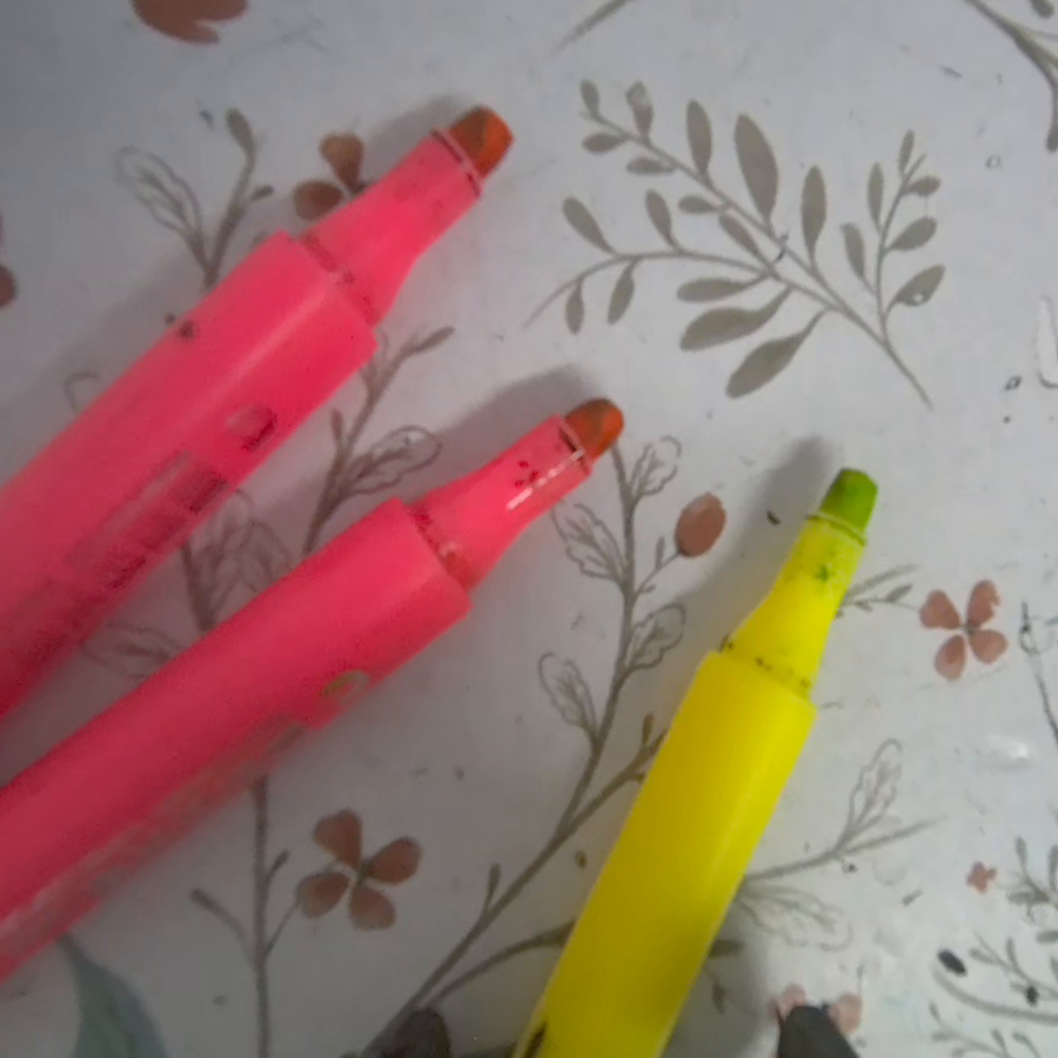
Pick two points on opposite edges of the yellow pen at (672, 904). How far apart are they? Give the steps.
Real span ≈ 1.5 cm
Edge pixels: (601, 872), (720, 927)
Span in the image = √((720 - 601)² + (927 - 872)²) = 131 px
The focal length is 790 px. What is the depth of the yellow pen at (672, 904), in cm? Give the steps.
Distance = focal length × real span / span in the image = 790 × 1.5 / 131 = 9.0 cm
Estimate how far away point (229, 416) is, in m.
0.083
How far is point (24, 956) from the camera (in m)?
0.085
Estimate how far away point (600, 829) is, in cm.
10.0
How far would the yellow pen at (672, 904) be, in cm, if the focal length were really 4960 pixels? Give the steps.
Distance = focal length × real span / span in the image = 4960 × 1.5 / 131 = 56.8 cm
